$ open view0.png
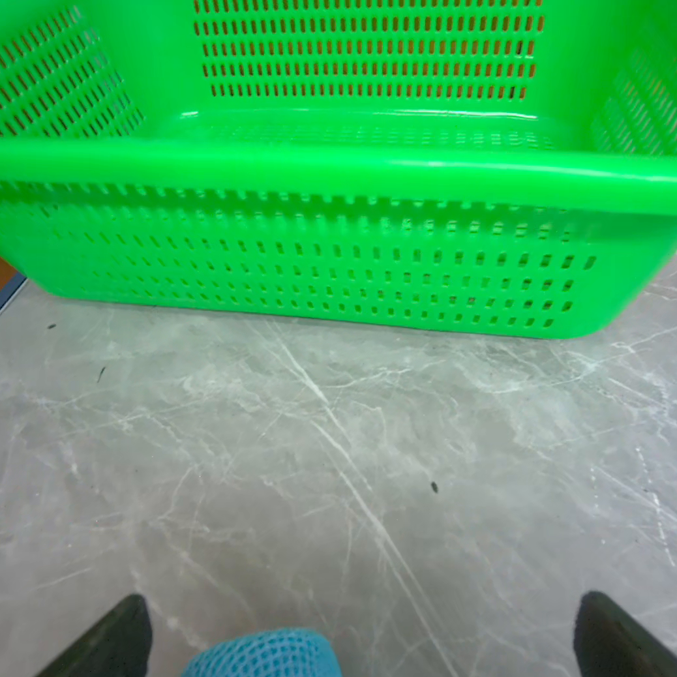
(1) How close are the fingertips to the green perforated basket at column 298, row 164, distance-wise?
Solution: 10.5 cm
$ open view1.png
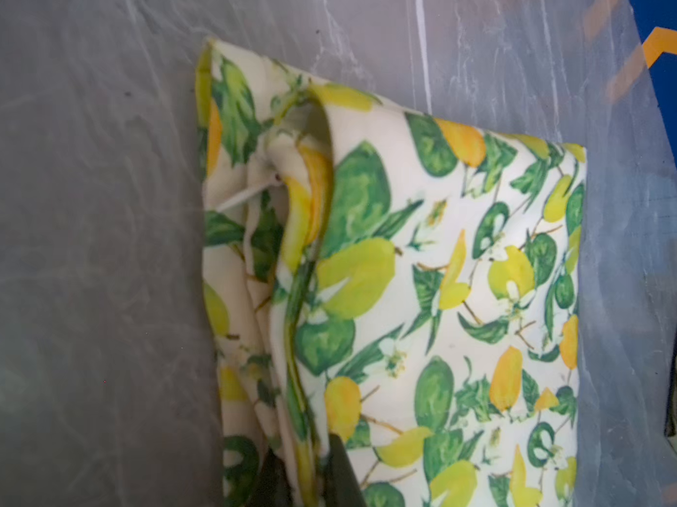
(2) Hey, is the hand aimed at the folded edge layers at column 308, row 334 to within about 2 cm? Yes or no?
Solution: no
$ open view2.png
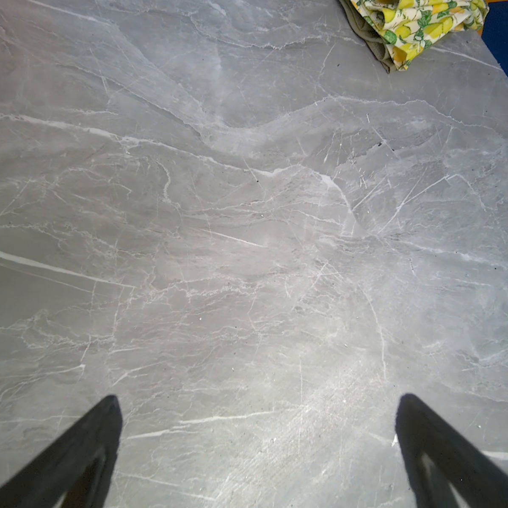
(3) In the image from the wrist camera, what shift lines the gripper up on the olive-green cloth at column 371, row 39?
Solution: 14.1 cm right, 15.0 cm up
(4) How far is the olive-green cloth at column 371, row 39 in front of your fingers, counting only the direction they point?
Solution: 38.3 cm
